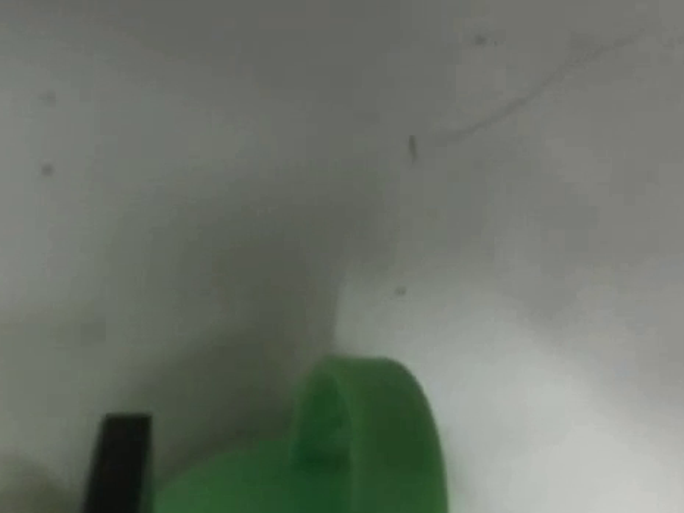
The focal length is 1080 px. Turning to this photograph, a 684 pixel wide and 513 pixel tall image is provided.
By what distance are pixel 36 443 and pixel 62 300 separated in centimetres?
3.0

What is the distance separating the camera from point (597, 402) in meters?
0.23

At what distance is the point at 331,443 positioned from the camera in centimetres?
18.9

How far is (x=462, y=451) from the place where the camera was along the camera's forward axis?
224mm

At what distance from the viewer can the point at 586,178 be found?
207mm

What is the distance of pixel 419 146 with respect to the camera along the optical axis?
0.20 metres

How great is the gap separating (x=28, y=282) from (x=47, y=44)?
41 millimetres

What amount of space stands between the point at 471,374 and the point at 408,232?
0.04 m

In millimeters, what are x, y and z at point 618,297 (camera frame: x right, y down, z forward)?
(53, 8, 218)

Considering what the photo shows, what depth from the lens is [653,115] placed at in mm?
206

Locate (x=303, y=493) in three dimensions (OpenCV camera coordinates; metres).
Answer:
(-0.007, 0.041, 0.186)

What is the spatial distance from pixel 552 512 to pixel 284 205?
0.09m

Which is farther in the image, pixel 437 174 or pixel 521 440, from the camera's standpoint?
pixel 521 440

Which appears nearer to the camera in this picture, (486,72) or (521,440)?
(486,72)

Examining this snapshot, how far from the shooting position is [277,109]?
18.5 cm

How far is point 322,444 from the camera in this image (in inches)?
7.45

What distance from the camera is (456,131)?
0.645ft

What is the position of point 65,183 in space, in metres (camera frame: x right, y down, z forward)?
(-0.046, -0.012, 0.178)

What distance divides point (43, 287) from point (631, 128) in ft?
0.36
